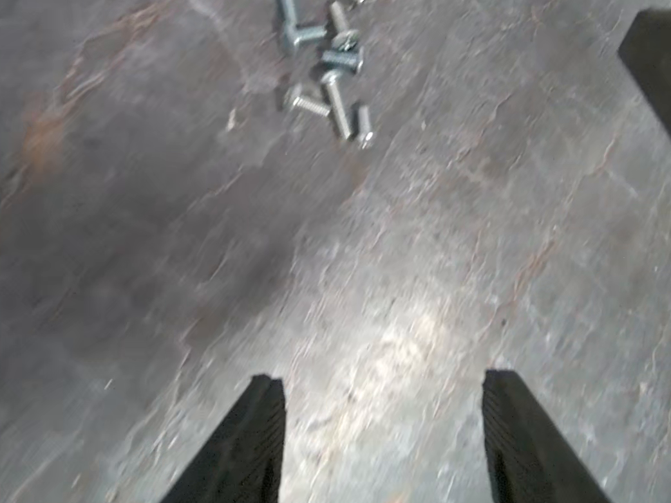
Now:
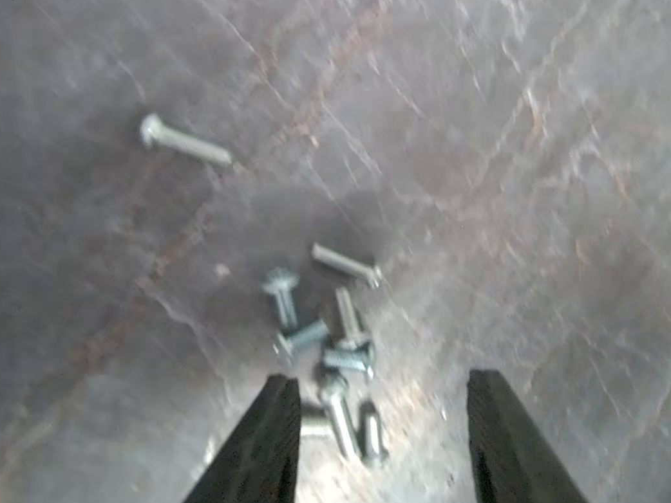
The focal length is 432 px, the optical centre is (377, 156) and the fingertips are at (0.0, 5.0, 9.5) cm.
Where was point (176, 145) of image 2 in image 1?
out of view
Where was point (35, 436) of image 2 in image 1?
[90, 82]
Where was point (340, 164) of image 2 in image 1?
out of view
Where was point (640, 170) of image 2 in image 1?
out of view
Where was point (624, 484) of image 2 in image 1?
[578, 210]
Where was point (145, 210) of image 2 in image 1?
out of view
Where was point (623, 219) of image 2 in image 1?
out of view
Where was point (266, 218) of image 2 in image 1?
out of view
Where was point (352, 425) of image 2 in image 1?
[347, 119]
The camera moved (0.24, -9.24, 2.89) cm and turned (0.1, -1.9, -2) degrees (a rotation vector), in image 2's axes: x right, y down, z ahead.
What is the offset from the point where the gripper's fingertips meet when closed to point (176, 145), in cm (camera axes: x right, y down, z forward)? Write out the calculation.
Match in image 1: out of view, so can't triangulate
Depth ≈ 12.4 cm
Right of the camera = (x − centre x) × depth / focal length = (176 − 377) × 12.4 / 432 = -5.8 cm
Down from the camera = (y − centre y) × depth / focal length = (145 − 156) × 12.4 / 432 = -0.3 cm
Offset = (right, down, depth) − fingertips = (-5.8, -0.3, 12.4) − (0.0, 5.0, 9.5) = (-5.8, -5.3, 2.9) cm
If I closed now, would that point be between the fingertips? no
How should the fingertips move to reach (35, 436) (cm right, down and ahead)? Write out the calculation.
Match in image 1: (90, 82)
Lens distortion: small
Without the rotation = (90, 82) rotated by (-0.1, 1.9, 2) degrees = (113, 75)
Disparity in y = 75 − 436 = -361 px
Pixels from centre = 75 − 156 = -81 px
Depth = (focal length × move down − pixels from centre × move ahead) / disparity = (432 × (-9.24) − (-81) × 2.89) / (-361) = (-3991.68 − (-234.09)) / (-361) = -3757.59 / (-361) = 10.4 cm
Right of the camera ≈ -8.3 cm
Down from the camera ≈ 6.3 cm
Offset = (right, down, depth) − fingertips = (-8.3, 6.3, 10.4) − (0.0, 5.0, 9.5) = (-8.3, 1.3, 0.9) cm
If I closed now, would that point be between the fingertips? no
